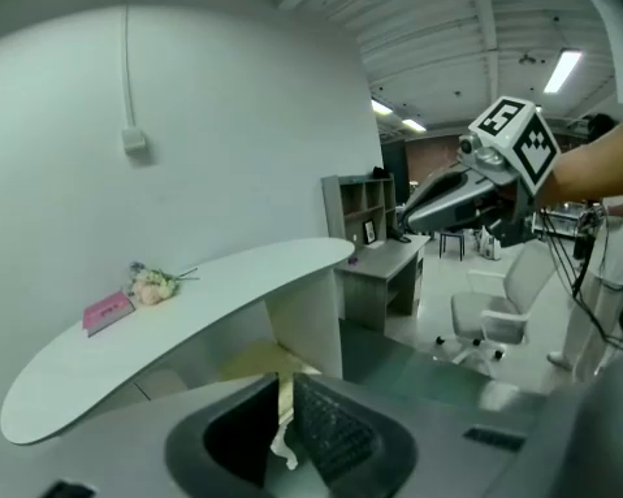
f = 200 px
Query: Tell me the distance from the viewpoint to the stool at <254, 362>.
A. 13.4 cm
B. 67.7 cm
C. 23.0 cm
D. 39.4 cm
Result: B.
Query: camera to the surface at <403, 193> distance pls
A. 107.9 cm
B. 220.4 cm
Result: B.
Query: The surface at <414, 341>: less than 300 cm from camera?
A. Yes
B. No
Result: A.
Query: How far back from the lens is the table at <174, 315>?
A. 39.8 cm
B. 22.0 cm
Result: A.
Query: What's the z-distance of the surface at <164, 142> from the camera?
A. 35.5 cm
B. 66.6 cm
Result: B.
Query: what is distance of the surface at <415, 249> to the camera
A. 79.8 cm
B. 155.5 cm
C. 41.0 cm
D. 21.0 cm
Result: B.
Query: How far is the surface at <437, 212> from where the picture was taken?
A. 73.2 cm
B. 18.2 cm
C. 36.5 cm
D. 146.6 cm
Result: B.
